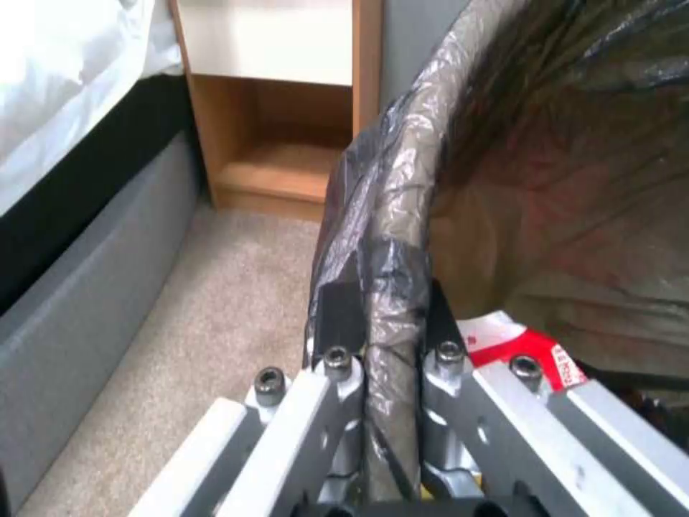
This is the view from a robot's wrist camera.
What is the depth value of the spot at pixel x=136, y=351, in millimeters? 669 millimeters.
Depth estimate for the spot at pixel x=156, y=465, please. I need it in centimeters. 54.5 centimeters.
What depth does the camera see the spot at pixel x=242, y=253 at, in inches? 33.0 inches.
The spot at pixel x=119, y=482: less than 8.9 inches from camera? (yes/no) No.
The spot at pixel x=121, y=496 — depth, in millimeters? 518 millimeters.
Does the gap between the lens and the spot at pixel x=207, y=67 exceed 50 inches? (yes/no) No.
